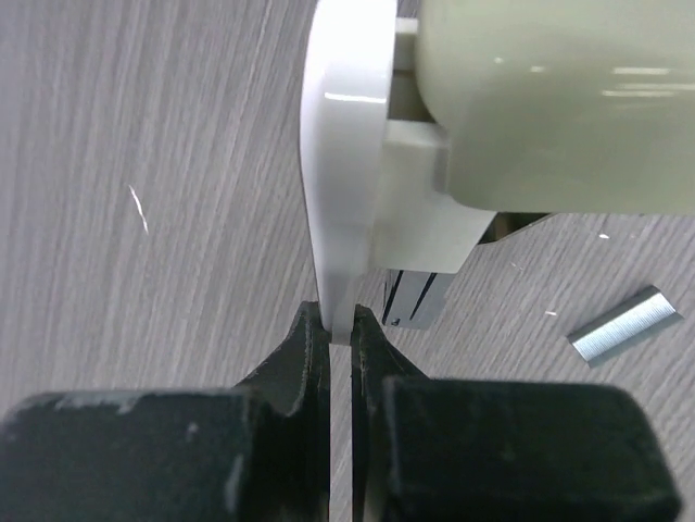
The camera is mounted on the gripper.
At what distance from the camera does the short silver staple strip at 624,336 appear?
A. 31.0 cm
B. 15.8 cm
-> B.
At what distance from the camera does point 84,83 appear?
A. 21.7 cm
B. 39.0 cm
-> A.
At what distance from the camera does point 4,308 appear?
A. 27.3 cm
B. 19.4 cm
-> A.
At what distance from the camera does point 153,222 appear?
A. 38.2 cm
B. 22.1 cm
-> B.
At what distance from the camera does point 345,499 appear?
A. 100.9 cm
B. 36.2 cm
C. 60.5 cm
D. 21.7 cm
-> D.
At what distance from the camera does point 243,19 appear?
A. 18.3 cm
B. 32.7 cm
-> A.
